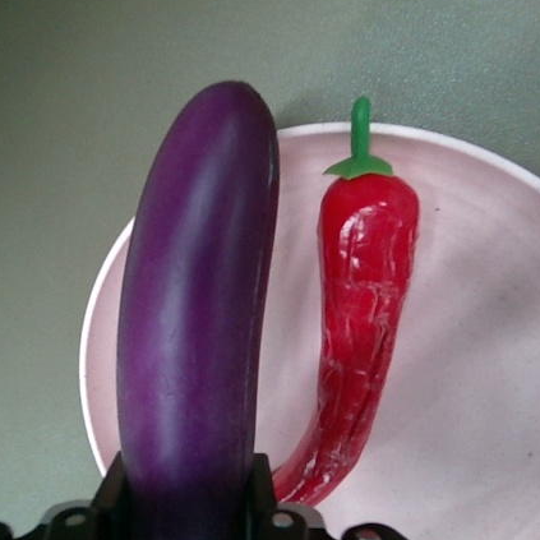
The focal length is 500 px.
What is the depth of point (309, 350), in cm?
19.0
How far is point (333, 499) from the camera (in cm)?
20.0
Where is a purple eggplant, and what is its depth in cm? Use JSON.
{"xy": [193, 351], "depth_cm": 11.3}
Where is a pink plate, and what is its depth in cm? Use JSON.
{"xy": [525, 402], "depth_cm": 16.8}
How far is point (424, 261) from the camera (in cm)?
17.1
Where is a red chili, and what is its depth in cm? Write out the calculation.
Location: (356, 332)
Opposite edges: (322, 499), (379, 159)
Size in the image = √((379 − 322)² + (499 − 159)²) = 345 px
Real size ≈ 12.1 cm
Depth = focal length × real size ÷ size in the image = 500 × 12.1 ÷ 345 = 17.5 cm
